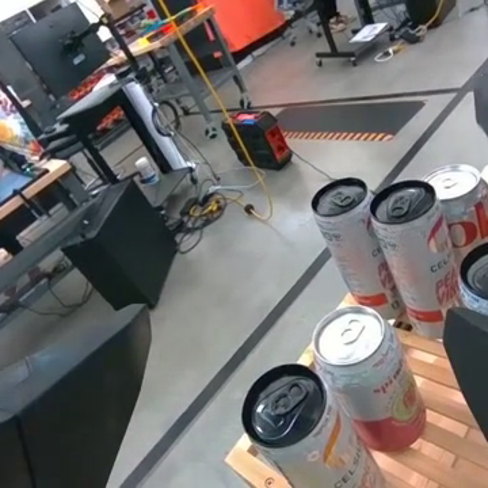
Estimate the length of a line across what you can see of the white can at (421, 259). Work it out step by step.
Real size ≈ 5.3 cm
Endpoints: (391, 269), (452, 249)
Size in pixels = √((452 - 391)² + (269 - 249)²) = 64 px
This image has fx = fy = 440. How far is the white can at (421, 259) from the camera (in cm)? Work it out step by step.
Distance from the camera = focal length × real size / size in pixels = 440 × 5.3 / 64 = 36.4 cm
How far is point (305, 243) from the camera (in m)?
2.40
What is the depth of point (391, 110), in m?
3.10
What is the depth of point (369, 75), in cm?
378.5
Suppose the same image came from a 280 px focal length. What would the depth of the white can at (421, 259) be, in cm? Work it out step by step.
Distance from the camera = focal length × real size / size in pixels = 280 × 5.3 / 64 = 23.2 cm
